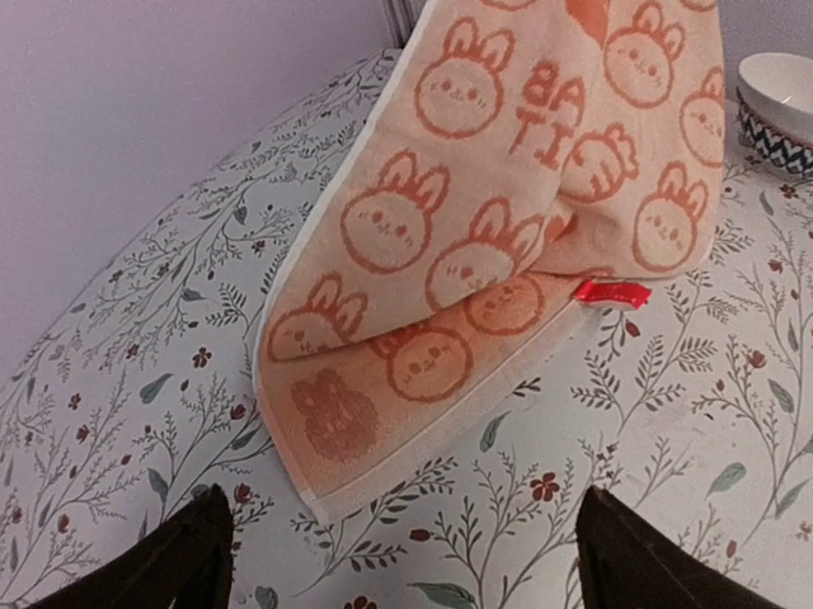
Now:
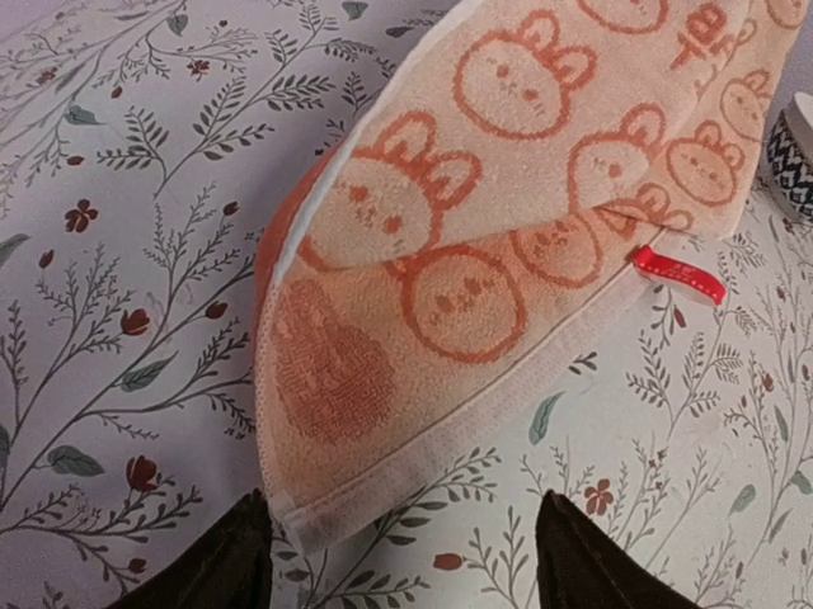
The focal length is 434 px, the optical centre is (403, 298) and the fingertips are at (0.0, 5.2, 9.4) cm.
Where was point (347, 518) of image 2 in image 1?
[349, 505]
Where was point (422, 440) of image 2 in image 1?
[397, 455]
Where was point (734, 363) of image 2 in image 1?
[705, 352]
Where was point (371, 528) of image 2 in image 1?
[368, 512]
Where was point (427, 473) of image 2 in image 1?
[400, 475]
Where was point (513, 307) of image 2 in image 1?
[464, 360]
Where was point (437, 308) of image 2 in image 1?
[409, 372]
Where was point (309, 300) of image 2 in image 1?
[328, 380]
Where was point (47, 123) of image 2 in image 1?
[171, 303]
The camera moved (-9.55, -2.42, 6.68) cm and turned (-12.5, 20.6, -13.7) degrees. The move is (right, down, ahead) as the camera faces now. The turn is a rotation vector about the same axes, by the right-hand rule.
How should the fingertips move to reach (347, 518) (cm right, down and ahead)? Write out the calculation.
Match in image 1: (349, 505)
Lens distortion: noticeable, but triangulation still works here
With the camera's turn undone = (349, 505) rotated by (12.5, -20.6, 13.7) degrees = (146, 379)
Disparity in x = 146 - 347 = -201 px
Pixels from centre = 146 - 403 = -257 px
Depth = (focal length * move right - pixels from centre * move ahead) / disparity = (434 * (-9.55) - (-257) * 6.68) / (-201) = (-4144.7 - (-1716.76)) / (-201) = -2427.94 / (-201) = 12.1 cm
Right of the camera: about -1.7 cm
Down from the camera: about 6.8 cm
Offset = (right, down, depth) - fingertips = (-1.7, 6.8, 12.1) - (0.0, 5.2, 9.4) = (-1.7, 1.6, 2.7) cm
Between the fingers? no
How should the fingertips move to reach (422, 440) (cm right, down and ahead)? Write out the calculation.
Match in image 1: (397, 455)
Lens distortion: small
With the camera's turn undone = (397, 455) rotated by (12.5, -20.6, 13.7) degrees = (210, 338)
Disparity in x = 210 - 422 = -212 px
Pixels from centre = 210 - 403 = -193 px
Depth = (focal length * move right - pixels from centre * move ahead) / disparity = (434 * (-9.55) - (-193) * 6.68) / (-212) = (-4144.7 - (-1289.24)) / (-212) = -2855.46 / (-212) = 13.5 cm
Right of the camera: about 0.6 cm
Down from the camera: about 4.6 cm
Offset = (right, down, depth) - fingertips = (0.6, 4.6, 13.5) - (0.0, 5.2, 9.4) = (0.6, -0.6, 4.1) cm
Between the fingers? no
